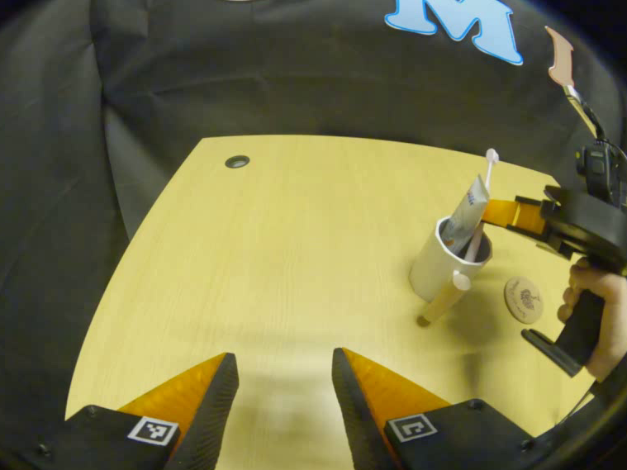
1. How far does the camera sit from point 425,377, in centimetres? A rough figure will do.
25 centimetres
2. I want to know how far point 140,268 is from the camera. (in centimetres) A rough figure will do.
34 centimetres
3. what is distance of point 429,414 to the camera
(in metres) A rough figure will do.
0.07 metres
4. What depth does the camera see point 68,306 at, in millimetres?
482 millimetres
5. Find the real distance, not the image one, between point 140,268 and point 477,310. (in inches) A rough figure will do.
20 inches
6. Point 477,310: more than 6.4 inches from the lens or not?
yes
